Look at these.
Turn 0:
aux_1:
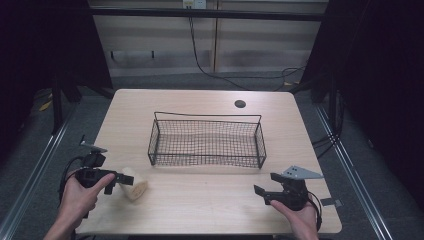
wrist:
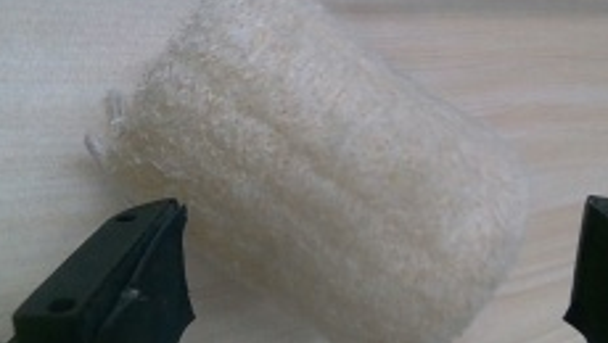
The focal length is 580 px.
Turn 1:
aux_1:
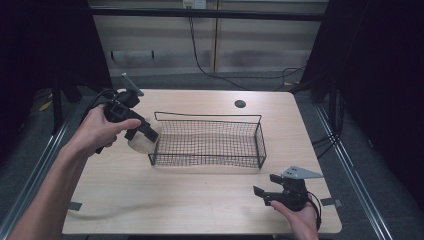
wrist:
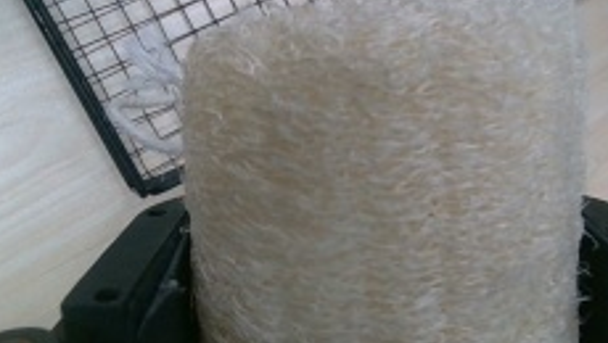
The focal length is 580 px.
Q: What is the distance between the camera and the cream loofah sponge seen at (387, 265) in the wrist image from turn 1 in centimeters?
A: I'd estimate 6.6 centimeters.
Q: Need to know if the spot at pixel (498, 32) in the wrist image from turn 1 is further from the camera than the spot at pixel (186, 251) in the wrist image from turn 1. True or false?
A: False.
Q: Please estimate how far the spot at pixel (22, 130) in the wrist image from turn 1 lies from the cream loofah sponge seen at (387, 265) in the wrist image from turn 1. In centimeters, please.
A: That's roughly 23.8 centimeters.
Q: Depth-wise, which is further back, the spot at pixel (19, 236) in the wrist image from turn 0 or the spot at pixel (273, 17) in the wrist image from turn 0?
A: The spot at pixel (19, 236) in the wrist image from turn 0 is the more distant one.
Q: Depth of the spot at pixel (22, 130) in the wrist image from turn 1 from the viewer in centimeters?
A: I'd say 26.0 centimeters.
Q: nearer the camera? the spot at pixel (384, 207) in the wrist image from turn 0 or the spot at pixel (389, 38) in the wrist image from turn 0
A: The spot at pixel (384, 207) in the wrist image from turn 0 is closer.
